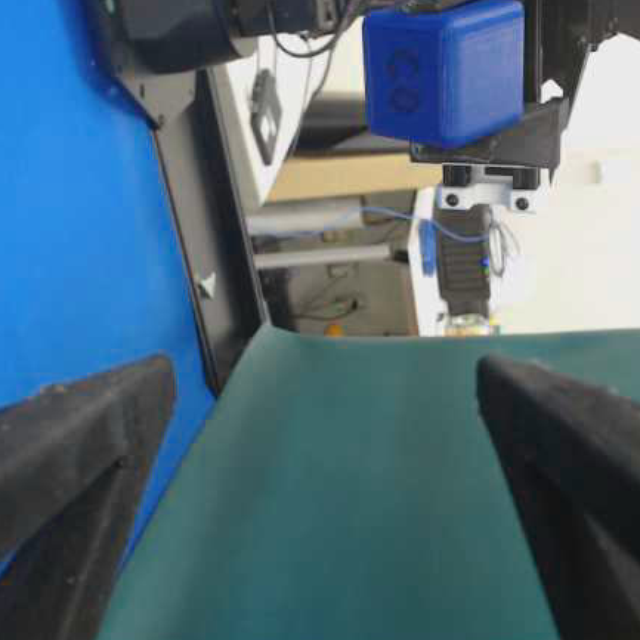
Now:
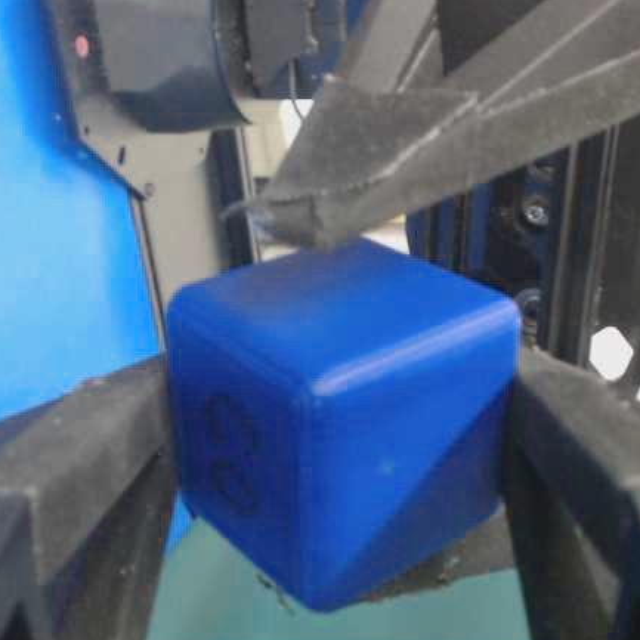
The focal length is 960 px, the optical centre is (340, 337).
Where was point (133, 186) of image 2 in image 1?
[151, 117]
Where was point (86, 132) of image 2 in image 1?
[119, 70]
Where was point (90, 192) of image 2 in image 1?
[121, 122]
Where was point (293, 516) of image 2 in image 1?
[436, 94]
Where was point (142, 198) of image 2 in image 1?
[156, 128]
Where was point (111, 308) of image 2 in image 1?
[144, 216]
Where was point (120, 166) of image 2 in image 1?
[142, 99]
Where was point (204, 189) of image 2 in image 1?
[193, 127]
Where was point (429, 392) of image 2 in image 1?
[486, 36]
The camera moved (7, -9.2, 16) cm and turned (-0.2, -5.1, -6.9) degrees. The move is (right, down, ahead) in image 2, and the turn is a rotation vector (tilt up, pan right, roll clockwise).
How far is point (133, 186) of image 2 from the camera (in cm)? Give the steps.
Match in image 1: (151, 117)
Lens distortion: small
Corrected for the turn = (151, 117) rotated by (0.2, 5.1, 6.9) degrees = (266, 100)
Disparity in x = 266 - 133 = 133 px
Pixels from centre = 266 - 340 = -74 px
Depth = (focal length × move right - pixels from centre × move ahead) / disparity = (960 × 7 - (-74) × 16) / 133 = (6720 - (-1184)) / 133 = 7904 / 133 = 59.4 cm
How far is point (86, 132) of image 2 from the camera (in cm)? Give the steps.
Match in image 1: (119, 70)
Lens distortion: small
Corrected for the turn = (119, 70) rotated by (0.2, 5.1, 6.9) degrees = (240, 51)
Disparity in x = 240 - 86 = 154 px
Pixels from centre = 240 - 340 = -100 px
Depth = (focal length × move right - pixels from centre × move ahead) / disparity = (960 × 7 - (-100) × 16) / 154 = (6720 - (-1600)) / 154 = 8320 / 154 = 54.0 cm
